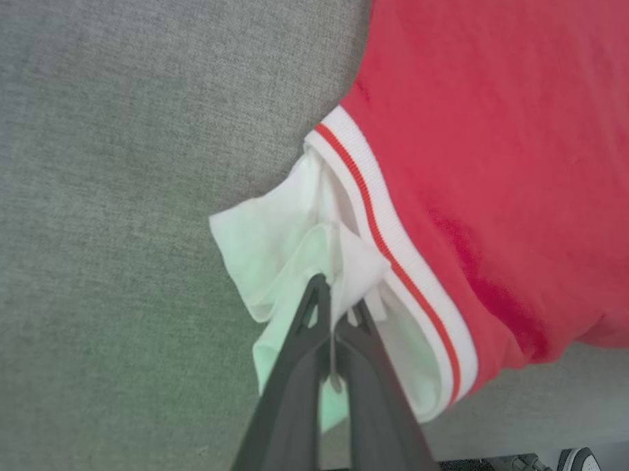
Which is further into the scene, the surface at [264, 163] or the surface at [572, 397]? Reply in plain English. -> Ranking the surface at [264, 163] and the surface at [572, 397] by depth, the farther comes out as the surface at [572, 397].
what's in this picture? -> a gripper is pinching a piece of white fabric next to a red garment with a striped white band, on a gray surface.
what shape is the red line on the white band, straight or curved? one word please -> curved
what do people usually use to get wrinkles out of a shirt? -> an iron or a steamer
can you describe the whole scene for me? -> a red piece of clothing lies across the right side of a gray fabric-like surface, with a white band and a thin red stripe along its edge. white cloth sticks out from the band, and a dark two-fingered gripper reaches in from the bottom to pinch it. there are some dark and white items partly visible in the bottom right corner.
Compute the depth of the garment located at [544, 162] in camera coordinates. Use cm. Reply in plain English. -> The range from the camera to the garment located at [544, 162] is 17.6 cm.
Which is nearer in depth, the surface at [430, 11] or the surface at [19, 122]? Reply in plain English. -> Of the surface at [430, 11] and the surface at [19, 122], the one in front from the camera's view is the surface at [19, 122].
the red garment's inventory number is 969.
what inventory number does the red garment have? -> its inventory number is 969.
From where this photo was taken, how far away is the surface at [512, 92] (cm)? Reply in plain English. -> The distance between the lens and the surface at [512, 92] is 16.6 cm.
